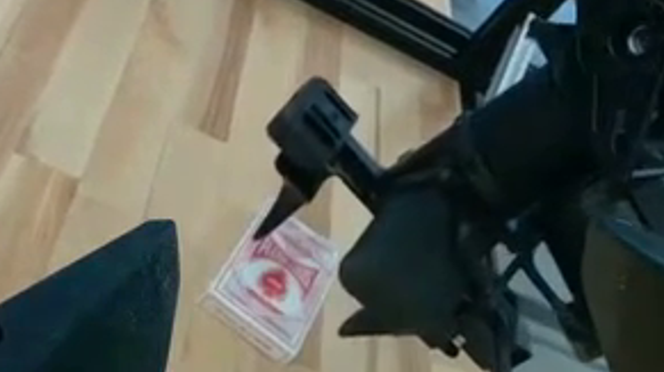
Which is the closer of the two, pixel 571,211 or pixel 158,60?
Pixel 571,211.

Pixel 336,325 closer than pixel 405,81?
Yep.

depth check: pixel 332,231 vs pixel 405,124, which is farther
Pixel 405,124.

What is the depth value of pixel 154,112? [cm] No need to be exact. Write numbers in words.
Fifty-two centimetres.

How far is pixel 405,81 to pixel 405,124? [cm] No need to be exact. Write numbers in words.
Six centimetres.

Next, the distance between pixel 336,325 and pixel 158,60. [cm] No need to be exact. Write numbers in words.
Twenty-four centimetres.

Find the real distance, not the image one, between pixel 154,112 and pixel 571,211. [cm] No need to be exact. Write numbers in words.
Thirty-one centimetres.

